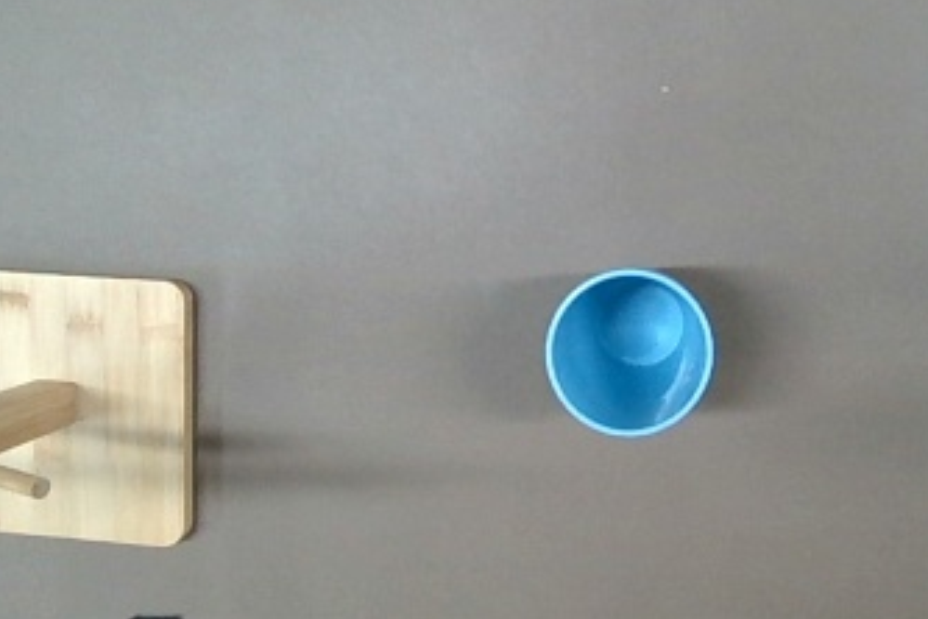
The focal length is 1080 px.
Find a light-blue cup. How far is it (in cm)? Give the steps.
Position in the image: (631, 338)
Edge pixels: (547, 354), (712, 354)
Span in pixels = 712 - 547 = 165 px
True span ≈ 8.6 cm
Depth = focal length * true span / span in pixels = 1080 * 8.6 / 165 = 56.3 cm
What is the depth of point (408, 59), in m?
0.611
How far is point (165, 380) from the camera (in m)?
0.637
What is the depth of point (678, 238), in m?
0.604
